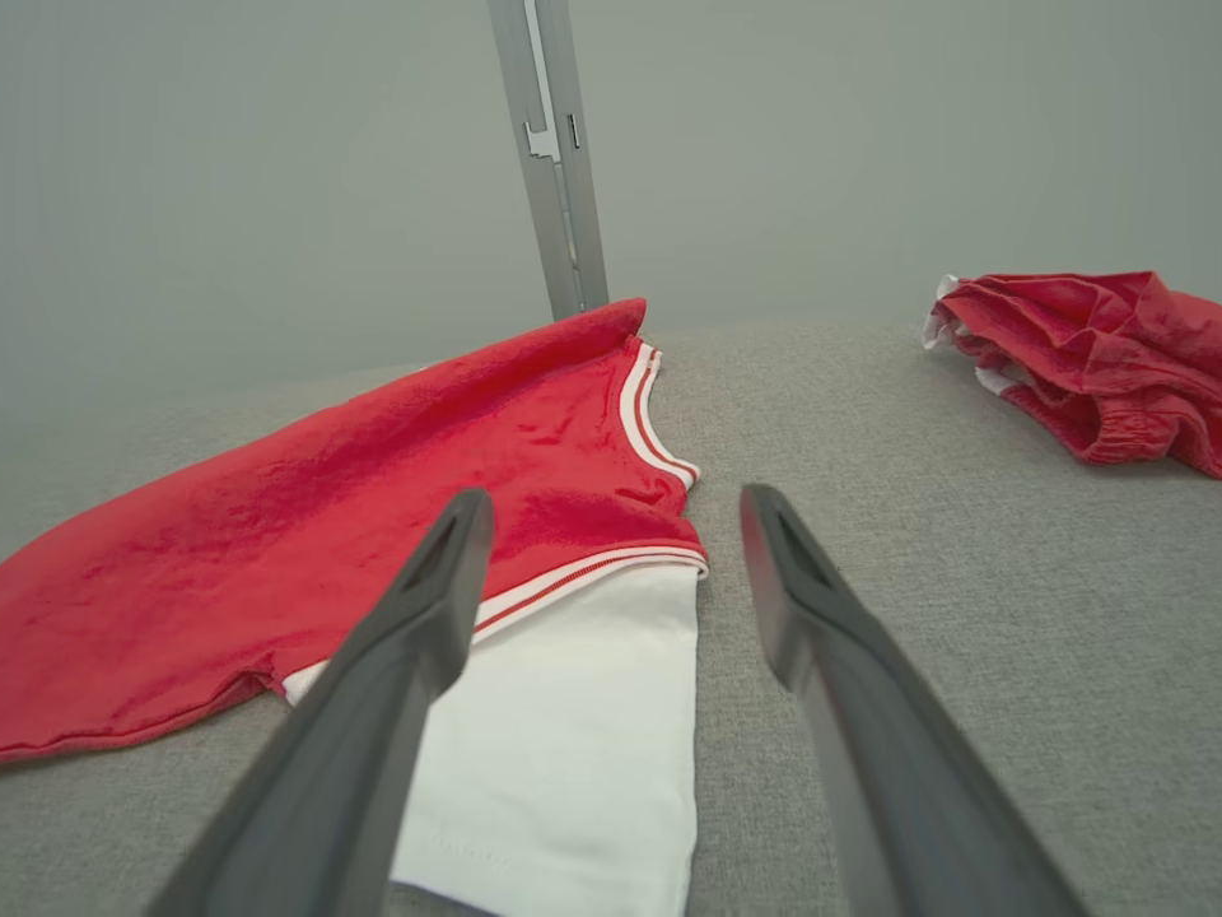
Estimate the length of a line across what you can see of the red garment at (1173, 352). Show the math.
Physical size ~ 6.6 cm
Edge pixels: (1161, 456), (1180, 294)
Apparent size = sqrt((1180 - 1161)**2 + (456 - 294)**2) = 163 px
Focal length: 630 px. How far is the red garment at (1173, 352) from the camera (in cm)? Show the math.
Distance from the camera = focal length * physical size / apparent size = 630 * 6.6 / 163 = 25.5 cm
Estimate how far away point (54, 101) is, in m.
0.683
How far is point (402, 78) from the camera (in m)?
0.671
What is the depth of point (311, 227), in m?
0.752
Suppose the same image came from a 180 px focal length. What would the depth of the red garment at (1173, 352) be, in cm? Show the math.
Distance from the camera = focal length * physical size / apparent size = 180 * 6.6 / 163 = 7.3 cm
